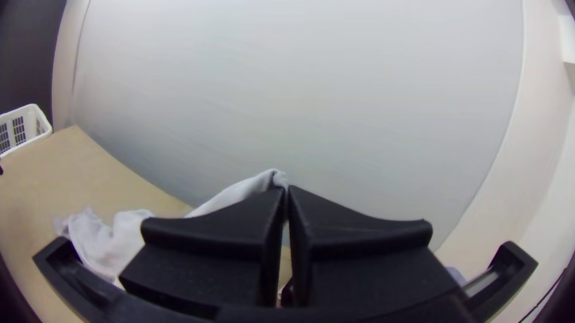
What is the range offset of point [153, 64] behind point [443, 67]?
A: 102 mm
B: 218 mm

A

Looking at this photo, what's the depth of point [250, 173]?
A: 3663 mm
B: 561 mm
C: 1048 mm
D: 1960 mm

B

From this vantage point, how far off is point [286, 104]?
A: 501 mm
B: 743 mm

A

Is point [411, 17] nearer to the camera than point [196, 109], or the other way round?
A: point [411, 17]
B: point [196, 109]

A

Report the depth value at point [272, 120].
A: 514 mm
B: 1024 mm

A

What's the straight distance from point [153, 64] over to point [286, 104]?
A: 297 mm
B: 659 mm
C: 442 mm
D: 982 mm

C

